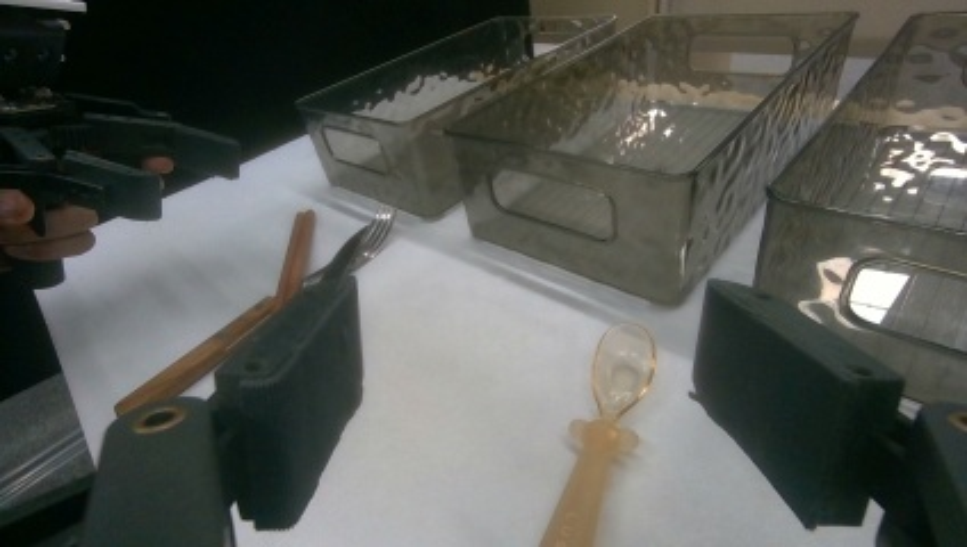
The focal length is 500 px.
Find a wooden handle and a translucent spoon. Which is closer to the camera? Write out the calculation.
Wooden handle: pixel (185, 370), depth ~ 26.7 cm
Translucent spoon: pixel (623, 370), depth ~ 23.0 cm
Comparison: 23.0 < 26.7
Closer: translucent spoon
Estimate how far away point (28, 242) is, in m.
0.273
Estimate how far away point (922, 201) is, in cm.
28.3
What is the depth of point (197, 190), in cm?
49.1
